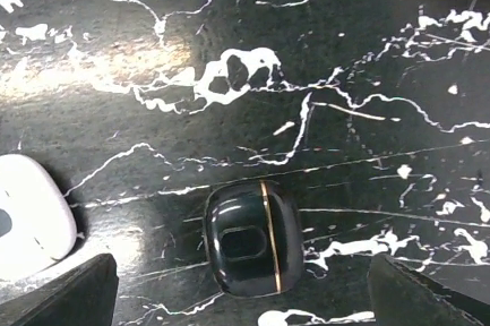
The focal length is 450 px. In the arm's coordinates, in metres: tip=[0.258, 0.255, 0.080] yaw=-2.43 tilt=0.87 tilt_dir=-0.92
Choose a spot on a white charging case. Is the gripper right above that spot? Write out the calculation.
White charging case: pixel (11, 216)
Spot straight below the gripper: (232, 249)
Gap right in the picture ≈ -0.095 m
Gap up in the picture ≈ 0.015 m
Picture right, in the arm's axes = (cos(yaw), sin(yaw)) = (cos(-2.43), sin(-2.43)) = (-0.757, -0.653)
Picture up, in the arm's axes = (-sin(yaw), cos(yaw)) = (0.653, -0.757)
Move = gap right × picture right + gap up × picture up = -0.095 × (-0.757, -0.653) + 0.015 × (0.653, -0.757) = (0.082, 0.051) m
New position = tip + move = (0.258, 0.255) + (0.082, 0.051) = (0.340, 0.306) m
Distance to move = √(0.082² + 0.051²) = 0.097 m
Lined up (within 0.02 m)? 0.097 ≥ 0.02, so no
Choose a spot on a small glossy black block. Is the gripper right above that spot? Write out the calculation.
Small glossy black block: pixel (254, 234)
Spot straight below the gripper: (232, 249)
Gap right in the picture ≈ 0.009 m
Gap up in the picture ≈ 0.006 m
Picture right, in the arm's axes = (cos(yaw), sin(yaw)) = (cos(-2.43), sin(-2.43)) = (-0.757, -0.653)
Picture up, in the arm's axes = (-sin(yaw), cos(yaw)) = (0.653, -0.757)
Move = gap right × picture right + gap up × picture up = 0.009 × (-0.757, -0.653) + 0.006 × (0.653, -0.757) = (-0.003, -0.010) m
New position = tip + move = (0.258, 0.255) + (-0.003, -0.010) = (0.255, 0.245) m
Distance to move = √((-0.003)² + (-0.010)²) = 0.010 m
Lined up (within 0.02 m)? 0.010 < 0.02, so yes
